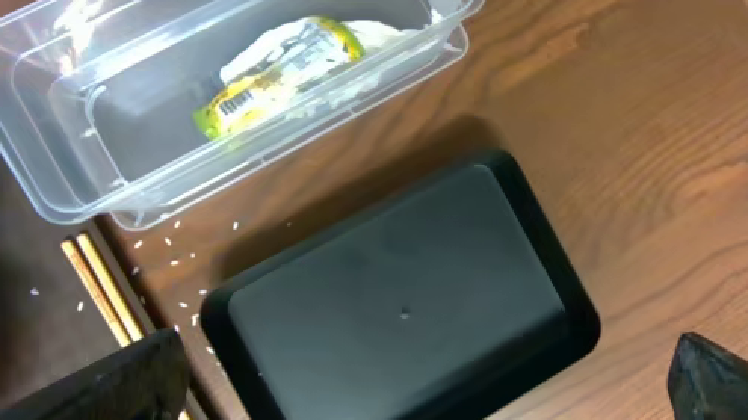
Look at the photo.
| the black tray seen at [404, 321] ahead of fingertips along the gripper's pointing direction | 0.26 m |
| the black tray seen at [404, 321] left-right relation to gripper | left |
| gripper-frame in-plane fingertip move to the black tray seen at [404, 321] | left by 0.02 m, down by 0.19 m |
